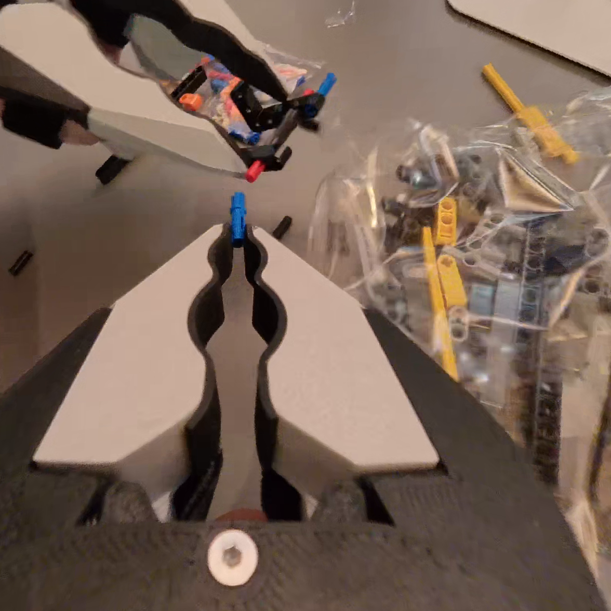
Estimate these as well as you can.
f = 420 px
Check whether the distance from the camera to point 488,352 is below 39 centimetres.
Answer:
Yep
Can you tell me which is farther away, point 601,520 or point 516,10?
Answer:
Point 516,10
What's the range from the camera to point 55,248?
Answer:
23.4 centimetres
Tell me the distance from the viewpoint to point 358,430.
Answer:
7.3 centimetres
